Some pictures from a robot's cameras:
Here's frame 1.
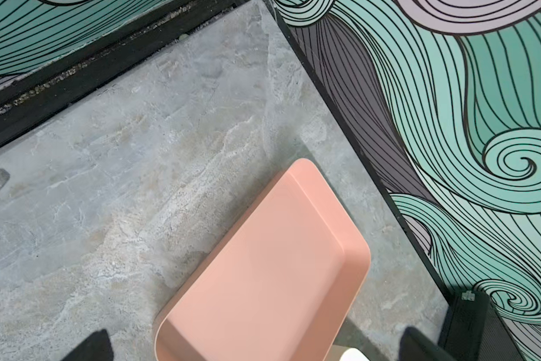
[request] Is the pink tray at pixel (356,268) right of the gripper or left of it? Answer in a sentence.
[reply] In this image, the pink tray at pixel (356,268) sits on the gripper's right.
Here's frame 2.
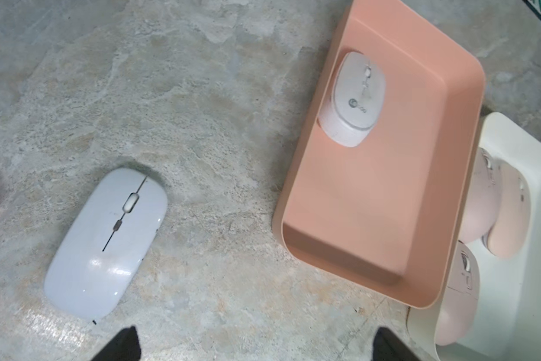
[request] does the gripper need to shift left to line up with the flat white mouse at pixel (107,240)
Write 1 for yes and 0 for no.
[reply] 1
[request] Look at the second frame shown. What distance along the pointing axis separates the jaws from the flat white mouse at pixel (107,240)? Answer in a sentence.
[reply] The axial distance from the jaws to the flat white mouse at pixel (107,240) is 0.111 metres.
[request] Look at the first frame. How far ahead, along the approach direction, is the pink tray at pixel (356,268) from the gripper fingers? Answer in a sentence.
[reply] Along the gripper's pointing direction, the pink tray at pixel (356,268) lies ahead of the fingertips by 0.255 metres.
